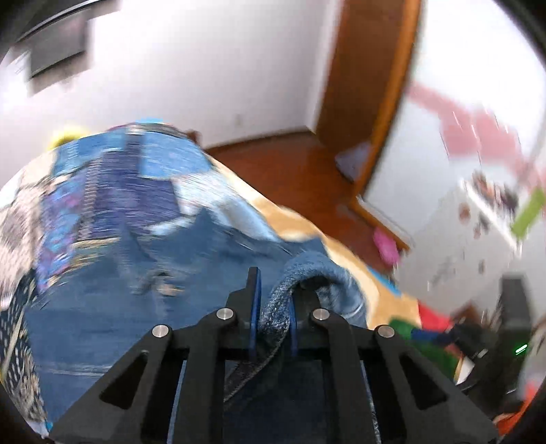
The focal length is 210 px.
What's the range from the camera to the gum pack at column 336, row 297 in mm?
This image doesn't seem to have a gum pack in it.
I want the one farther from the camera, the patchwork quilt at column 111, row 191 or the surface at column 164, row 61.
the surface at column 164, row 61
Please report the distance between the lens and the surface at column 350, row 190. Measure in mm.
1473mm
